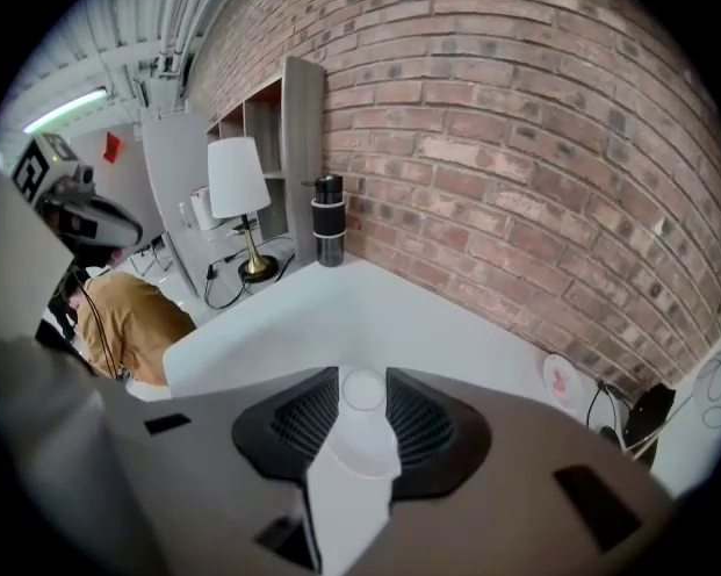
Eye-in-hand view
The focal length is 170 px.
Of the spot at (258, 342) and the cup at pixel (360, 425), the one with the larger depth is the spot at (258, 342).
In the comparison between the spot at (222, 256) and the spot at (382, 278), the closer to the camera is the spot at (382, 278).
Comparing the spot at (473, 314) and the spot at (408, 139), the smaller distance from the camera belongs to the spot at (408, 139).
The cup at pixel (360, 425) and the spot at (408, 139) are 0.551 m apart.
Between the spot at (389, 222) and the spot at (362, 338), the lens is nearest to the spot at (362, 338).
